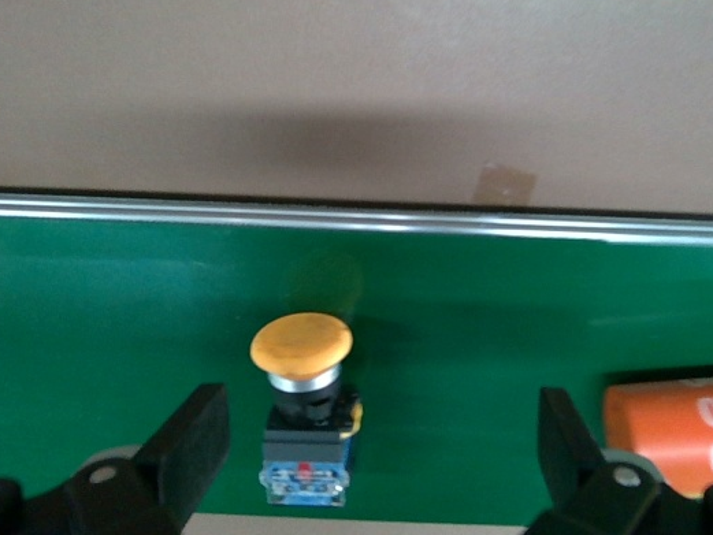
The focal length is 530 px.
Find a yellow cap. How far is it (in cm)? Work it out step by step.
Pixel: (303, 344)
Edges: (253, 362), (350, 330)
Span in pixels = √((350 − 253)² + (362 − 330)²) = 102 px
Physical span ≈ 3.9 cm
Depth = focal length × physical span ÷ span in pixels = 530 × 3.9 ÷ 102 = 20.3 cm
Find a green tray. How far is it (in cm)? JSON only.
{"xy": [121, 303], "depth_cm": 22.4}
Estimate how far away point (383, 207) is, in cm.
28.4
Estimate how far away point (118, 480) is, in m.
0.104
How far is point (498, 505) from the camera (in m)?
0.252
